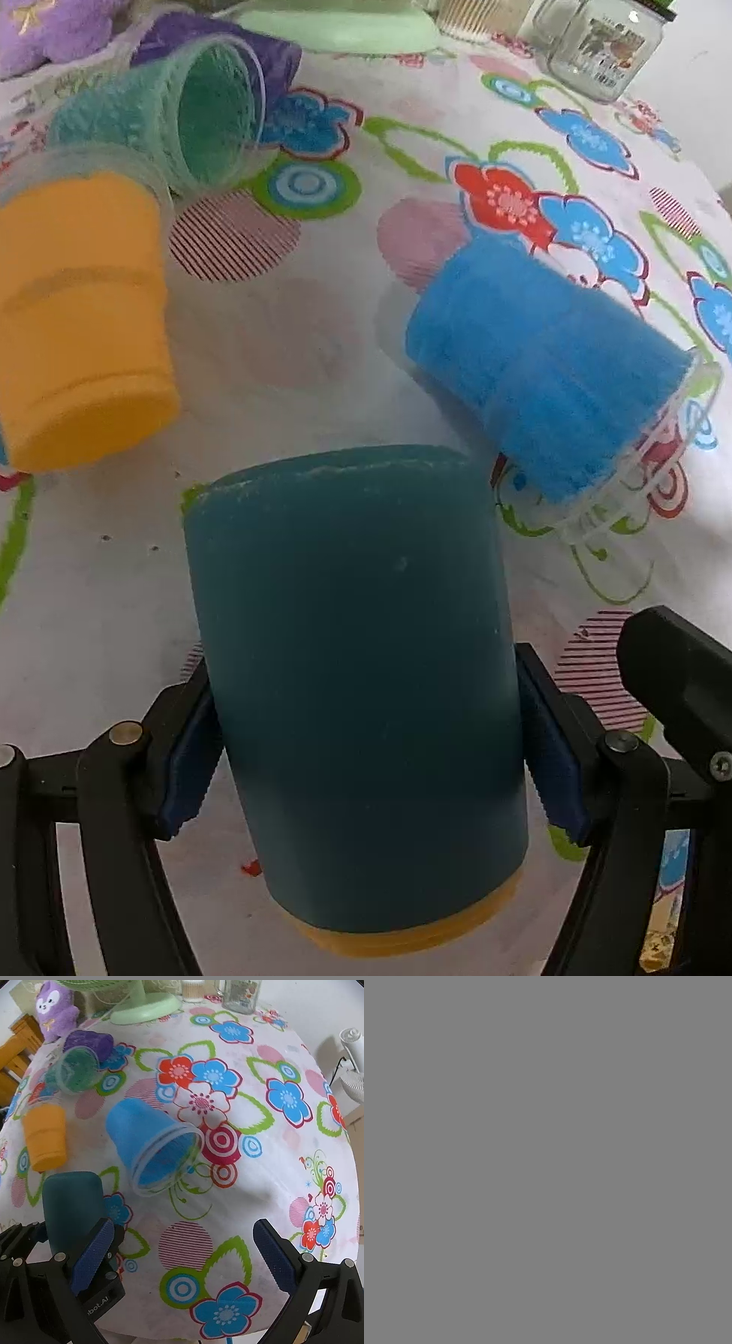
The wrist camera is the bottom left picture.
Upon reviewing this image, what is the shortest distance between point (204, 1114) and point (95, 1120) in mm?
143

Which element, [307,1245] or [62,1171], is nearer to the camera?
[307,1245]

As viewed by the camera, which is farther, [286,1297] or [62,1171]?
[62,1171]

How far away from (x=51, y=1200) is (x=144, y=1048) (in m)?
0.260

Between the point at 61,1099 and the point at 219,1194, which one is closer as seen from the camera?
the point at 219,1194

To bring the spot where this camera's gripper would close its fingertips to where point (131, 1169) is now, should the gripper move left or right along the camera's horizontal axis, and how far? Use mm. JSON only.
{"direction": "left", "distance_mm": 39}

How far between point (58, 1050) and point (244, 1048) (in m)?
0.419

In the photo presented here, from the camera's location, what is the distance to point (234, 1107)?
0.656ft

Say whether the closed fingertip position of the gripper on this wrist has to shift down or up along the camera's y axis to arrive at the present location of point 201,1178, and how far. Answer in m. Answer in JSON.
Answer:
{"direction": "up", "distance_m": 0.026}

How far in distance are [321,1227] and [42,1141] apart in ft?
1.168

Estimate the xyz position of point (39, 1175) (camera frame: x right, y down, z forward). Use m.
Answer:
(-0.215, 0.017, 0.195)

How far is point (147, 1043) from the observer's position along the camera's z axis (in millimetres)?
242

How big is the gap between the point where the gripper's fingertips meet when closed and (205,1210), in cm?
5.1

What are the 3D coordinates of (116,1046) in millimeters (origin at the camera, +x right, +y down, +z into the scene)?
(-119, -213, 248)

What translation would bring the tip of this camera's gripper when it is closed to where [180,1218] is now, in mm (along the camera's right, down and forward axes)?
(-4, 15, 44)

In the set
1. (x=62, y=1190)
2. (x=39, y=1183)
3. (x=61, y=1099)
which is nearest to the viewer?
(x=62, y=1190)

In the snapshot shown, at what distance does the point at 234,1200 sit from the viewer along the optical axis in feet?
0.566

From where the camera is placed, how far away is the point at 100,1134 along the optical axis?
0.202 m

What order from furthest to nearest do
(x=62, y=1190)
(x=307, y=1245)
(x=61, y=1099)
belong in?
(x=61, y=1099), (x=307, y=1245), (x=62, y=1190)

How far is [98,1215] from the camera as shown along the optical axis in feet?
0.445

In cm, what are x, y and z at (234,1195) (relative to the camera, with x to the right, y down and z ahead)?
(5.5, 3.5, 17.4)

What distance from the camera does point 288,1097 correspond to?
202 mm

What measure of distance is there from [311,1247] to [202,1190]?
16.2 cm

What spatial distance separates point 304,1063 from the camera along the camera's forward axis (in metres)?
0.222

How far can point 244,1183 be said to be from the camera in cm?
17.6

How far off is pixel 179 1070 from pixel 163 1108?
0.223 feet

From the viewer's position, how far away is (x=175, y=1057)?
22.8cm
